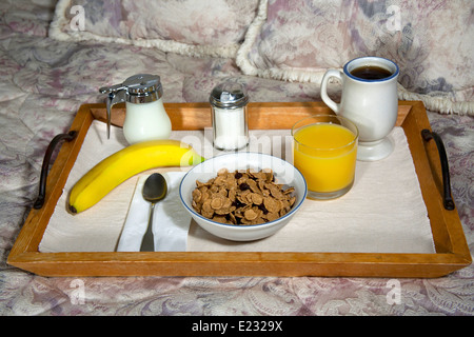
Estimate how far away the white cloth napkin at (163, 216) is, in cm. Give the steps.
Opposite edges: (167, 172), (167, 252)
Physical size ≈ 14.3 cm
Apparent size = 252 − 172 = 80 px
Focal length ≈ 490 px
Depth = focal length × physical size / apparent size = 490 × 14.3 / 80 = 87.6 cm
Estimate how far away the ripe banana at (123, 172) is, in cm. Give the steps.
Opposite edges: (67, 205), (196, 151)
Physical size ≈ 28.1 cm
Apparent size = √((196 − 67)² + (205 − 151)²) = 140 px
Depth = focal length × physical size / apparent size = 490 × 28.1 / 140 = 98.3 cm
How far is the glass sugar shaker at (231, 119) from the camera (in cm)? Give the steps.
Opposite edges: (229, 79), (230, 150)
Physical size ≈ 14.7 cm
Apparent size = √((230 − 229)² + (150 − 79)²) = 71 px
Depth = focal length × physical size / apparent size = 490 × 14.7 / 71 = 101.5 cm
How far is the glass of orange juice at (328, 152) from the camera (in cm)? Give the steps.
Opposite edges: (324, 114), (324, 200)
Physical size ≈ 15.7 cm
Apparent size = 200 − 114 = 86 px
Depth = focal length × physical size / apparent size = 490 × 15.7 / 86 = 89.5 cm
